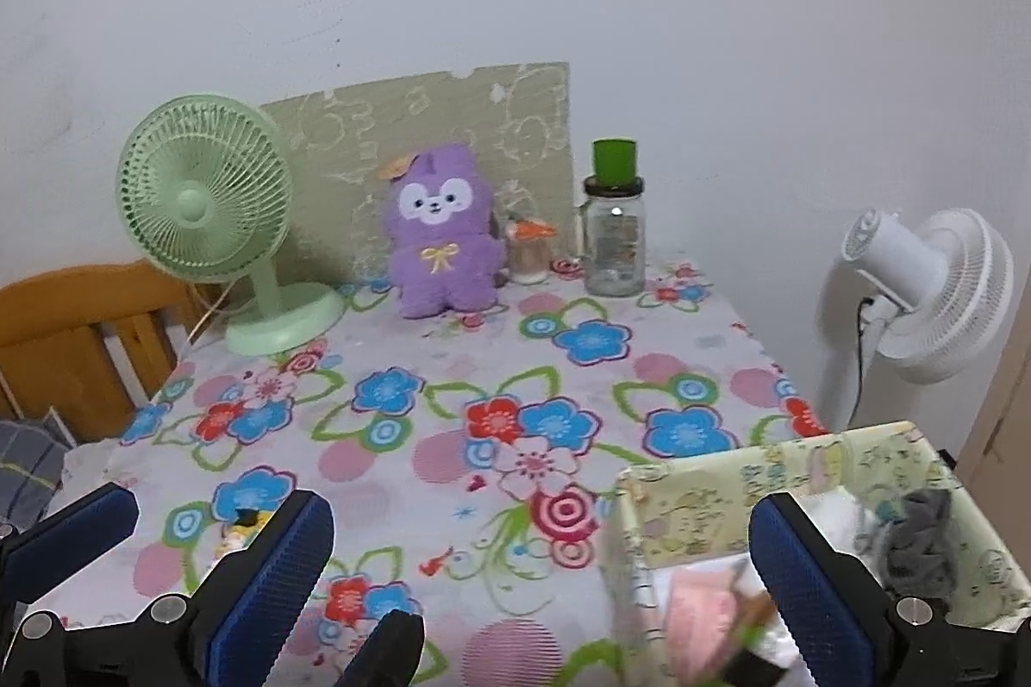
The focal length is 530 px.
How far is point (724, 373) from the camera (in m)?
0.51
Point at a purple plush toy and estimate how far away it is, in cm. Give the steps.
Location: (446, 242)
Endpoints: (388, 236), (491, 226)
Span in the image = sqrt((491 - 388)^2 + (236 - 226)^2) = 103 px
Real span: about 13.1 cm
Distance from the camera = focal length * real span / span in the image = 530 * 13.1 / 103 = 67.4 cm
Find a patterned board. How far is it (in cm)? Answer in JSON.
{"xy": [527, 104], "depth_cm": 66.1}
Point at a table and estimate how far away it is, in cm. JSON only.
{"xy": [459, 449], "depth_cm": 43.7}
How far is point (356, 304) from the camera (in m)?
0.69
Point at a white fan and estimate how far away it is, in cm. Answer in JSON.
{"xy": [941, 294], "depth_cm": 61.2}
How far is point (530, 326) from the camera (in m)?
0.61
